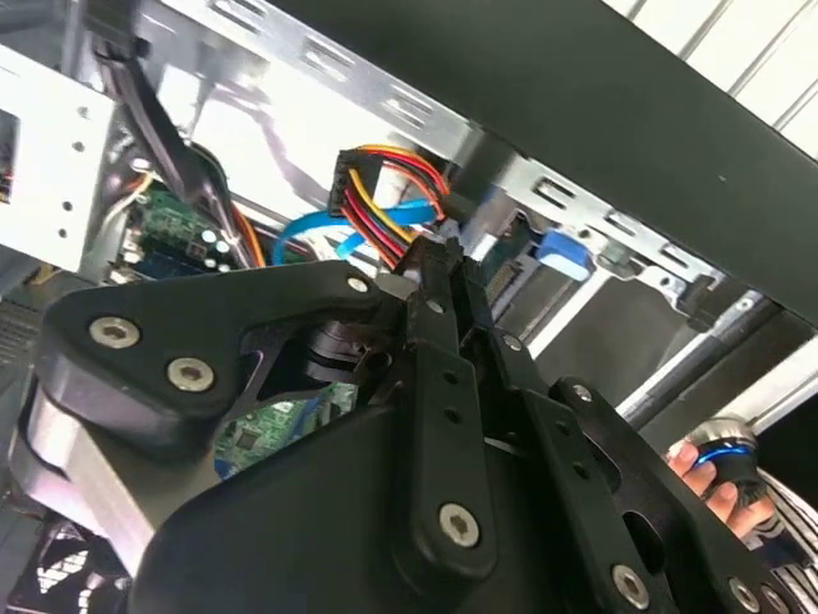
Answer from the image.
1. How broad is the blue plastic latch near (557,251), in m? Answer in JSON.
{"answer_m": 0.011}
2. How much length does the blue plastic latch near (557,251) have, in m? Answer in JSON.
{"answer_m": 0.016}
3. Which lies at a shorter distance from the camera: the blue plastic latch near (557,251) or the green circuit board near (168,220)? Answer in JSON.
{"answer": "blue plastic latch"}
